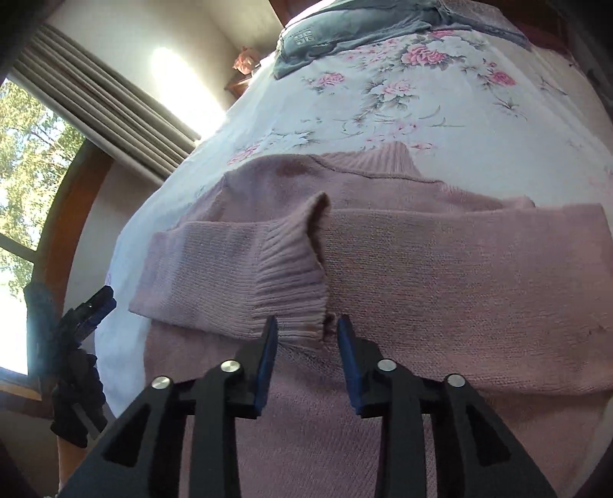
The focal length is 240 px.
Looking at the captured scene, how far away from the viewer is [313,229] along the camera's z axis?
0.567 feet

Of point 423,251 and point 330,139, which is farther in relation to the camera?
point 330,139

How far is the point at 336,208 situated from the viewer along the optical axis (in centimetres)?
18.5

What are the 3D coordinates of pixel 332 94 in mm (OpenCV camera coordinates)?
(74, -470, 537)

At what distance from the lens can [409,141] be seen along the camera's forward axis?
0.354 m

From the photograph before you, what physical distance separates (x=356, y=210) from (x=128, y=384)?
42.8cm

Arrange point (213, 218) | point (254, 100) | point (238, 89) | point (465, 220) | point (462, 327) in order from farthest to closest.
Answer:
1. point (238, 89)
2. point (254, 100)
3. point (213, 218)
4. point (465, 220)
5. point (462, 327)

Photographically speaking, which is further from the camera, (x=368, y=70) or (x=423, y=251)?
(x=368, y=70)

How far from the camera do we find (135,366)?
0.267 meters

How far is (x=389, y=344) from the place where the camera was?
13.0 centimetres

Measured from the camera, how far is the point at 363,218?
16.8 centimetres

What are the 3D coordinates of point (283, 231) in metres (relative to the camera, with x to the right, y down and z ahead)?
(-0.018, -0.024, 0.185)

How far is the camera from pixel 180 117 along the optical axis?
983mm

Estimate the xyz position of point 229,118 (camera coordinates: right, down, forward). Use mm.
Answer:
(-273, -507, 695)

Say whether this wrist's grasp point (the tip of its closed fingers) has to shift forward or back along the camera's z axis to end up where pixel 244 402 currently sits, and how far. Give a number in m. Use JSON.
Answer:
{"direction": "back", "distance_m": 0.065}

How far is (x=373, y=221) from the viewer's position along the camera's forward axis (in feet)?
0.541

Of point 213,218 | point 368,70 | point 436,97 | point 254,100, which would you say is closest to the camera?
point 213,218

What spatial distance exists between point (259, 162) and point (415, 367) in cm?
23.1

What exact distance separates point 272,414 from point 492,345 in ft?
0.509

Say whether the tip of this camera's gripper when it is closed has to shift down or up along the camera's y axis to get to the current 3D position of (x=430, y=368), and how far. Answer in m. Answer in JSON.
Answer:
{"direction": "down", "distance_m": 0.025}

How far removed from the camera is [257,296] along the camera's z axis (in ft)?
0.596

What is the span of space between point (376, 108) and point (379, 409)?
0.583 m

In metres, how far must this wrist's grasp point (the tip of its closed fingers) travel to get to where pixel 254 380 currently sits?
0.059

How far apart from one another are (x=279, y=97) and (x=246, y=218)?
0.593m

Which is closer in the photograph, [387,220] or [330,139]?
[387,220]

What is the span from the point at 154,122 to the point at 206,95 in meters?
0.555

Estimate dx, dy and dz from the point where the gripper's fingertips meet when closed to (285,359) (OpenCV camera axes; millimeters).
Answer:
(-16, 33, 29)
